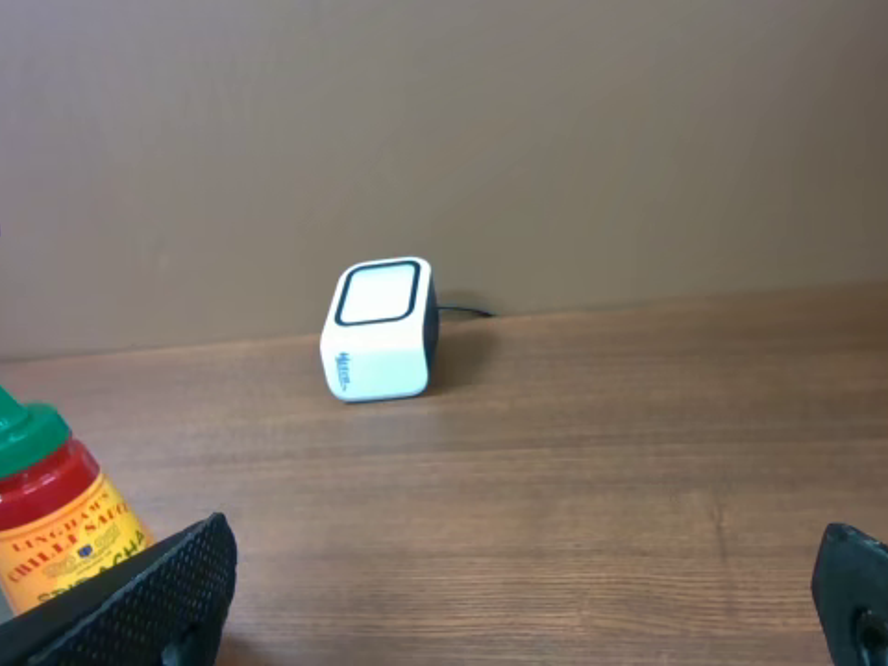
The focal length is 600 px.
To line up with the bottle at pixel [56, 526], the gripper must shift left.
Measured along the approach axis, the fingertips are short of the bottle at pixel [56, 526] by 4.2 in.
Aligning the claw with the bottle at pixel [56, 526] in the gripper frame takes 7.3 in to the left and 3.8 in down.
